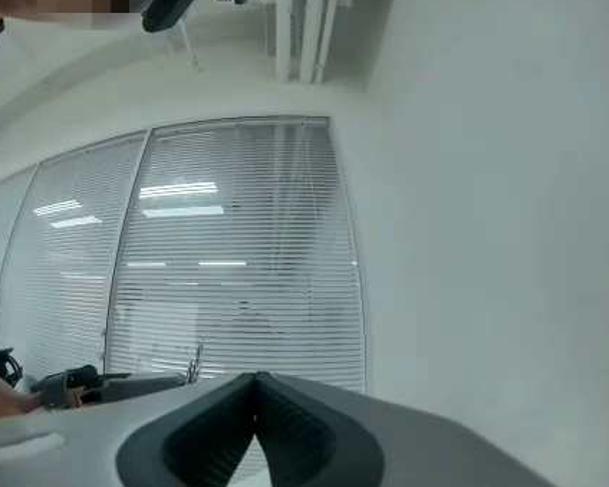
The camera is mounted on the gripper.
How far is the point at <109, 201> from where the picture was taken?
1) 34.2in
2) 17.4in
1)
Give me the depth of the point at <188, 339>.
1) 27.8in
2) 40.1in
1)
Camera-wise, the point at <322, 163> or the point at <295, 372>, which is closer?
1) the point at <322, 163>
2) the point at <295, 372>
2)
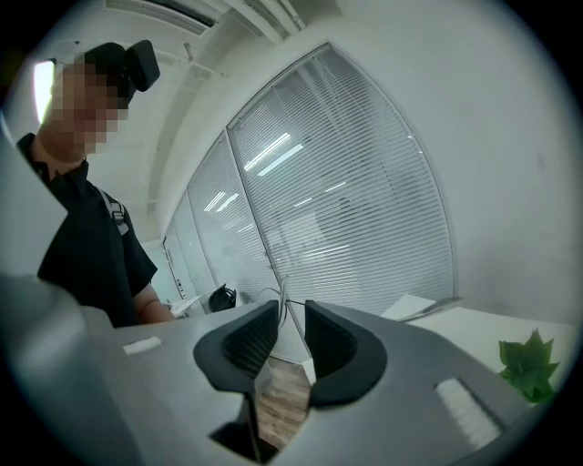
How far is the point at <229, 231> from where the picture was taken?
1) 32.4in
2) 110.7in
3) 48.8in
4) 73.5in
3)
Give me the depth of the point at <415, 253>.
1) 21.1in
2) 96.5in
3) 45.1in
1)
Camera-wise, the point at <266, 271> or the point at <200, 168>, which is closer?
1) the point at <266, 271>
2) the point at <200, 168>
1)
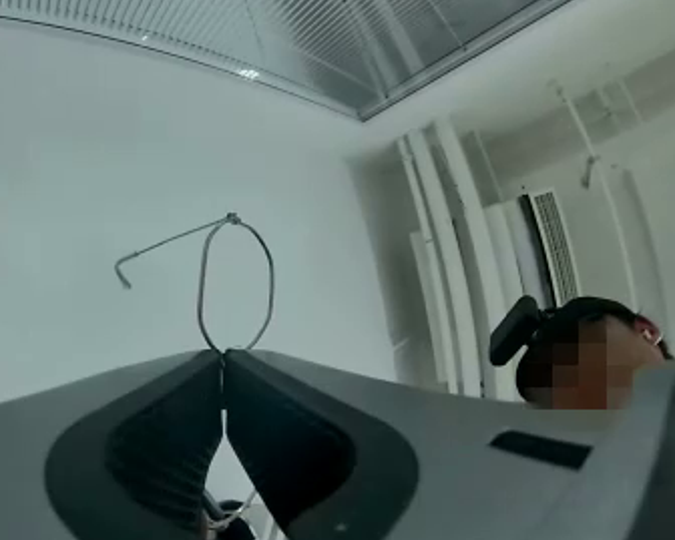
How far is the point at <280, 284> from where the picture was taken?
1) 88.0in
2) 320.5in
3) 46.1in
4) 167.9in
3)
Give me the depth of the point at <344, 249>.
1) 61.6in
2) 87.3in
1)
Camera-wise, the point at <272, 322> or the point at <131, 189>, which is closer?
1) the point at <131, 189>
2) the point at <272, 322>
1)
